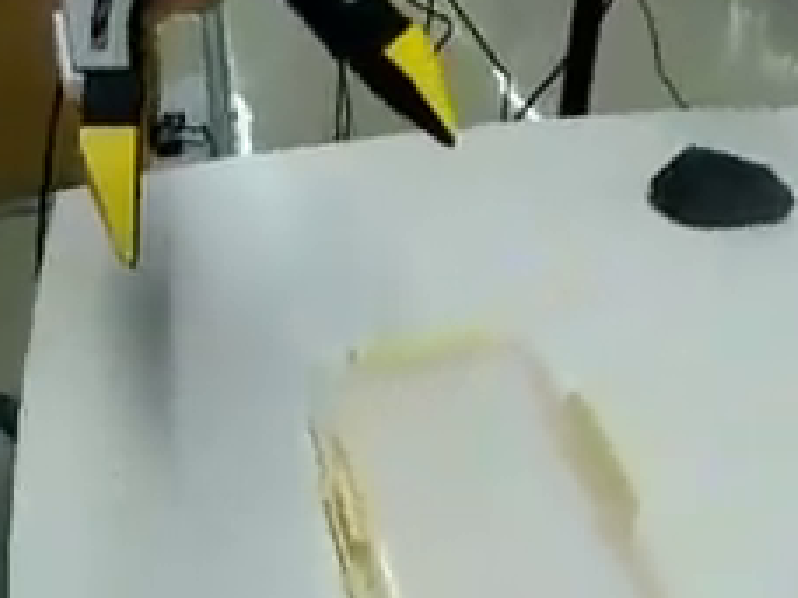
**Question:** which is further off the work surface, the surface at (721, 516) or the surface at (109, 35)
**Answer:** surface at (109, 35)

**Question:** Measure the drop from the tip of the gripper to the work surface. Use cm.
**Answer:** 12

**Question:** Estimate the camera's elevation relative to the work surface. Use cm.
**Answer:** 25

